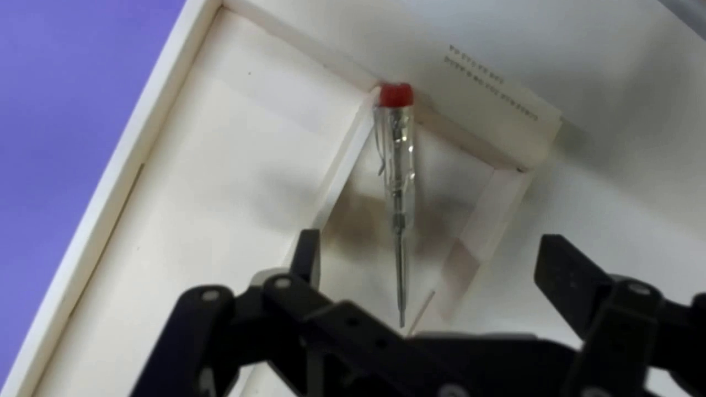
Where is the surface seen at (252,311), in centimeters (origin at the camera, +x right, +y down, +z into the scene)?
(-2.8, 3.1, 11.1)

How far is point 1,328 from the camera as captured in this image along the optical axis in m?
0.188

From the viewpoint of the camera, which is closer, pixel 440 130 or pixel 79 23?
pixel 79 23

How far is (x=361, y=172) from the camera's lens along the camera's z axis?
0.217m

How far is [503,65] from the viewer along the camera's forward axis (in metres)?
0.231

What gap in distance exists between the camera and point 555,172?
0.254m

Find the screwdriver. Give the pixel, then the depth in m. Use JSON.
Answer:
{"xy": [399, 204], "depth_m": 0.225}

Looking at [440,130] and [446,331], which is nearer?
[440,130]

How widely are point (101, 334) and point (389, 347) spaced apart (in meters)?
0.177

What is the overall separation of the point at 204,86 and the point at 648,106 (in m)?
0.271

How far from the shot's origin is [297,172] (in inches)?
8.20

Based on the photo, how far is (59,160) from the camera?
181 mm

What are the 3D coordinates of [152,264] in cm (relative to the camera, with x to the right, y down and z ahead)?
(-9.9, 3.1, 19.8)

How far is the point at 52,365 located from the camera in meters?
0.195

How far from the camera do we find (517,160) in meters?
0.212

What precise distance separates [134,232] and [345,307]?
14.1cm

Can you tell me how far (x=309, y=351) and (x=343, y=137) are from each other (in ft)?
0.441

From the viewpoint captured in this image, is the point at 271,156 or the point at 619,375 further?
the point at 271,156
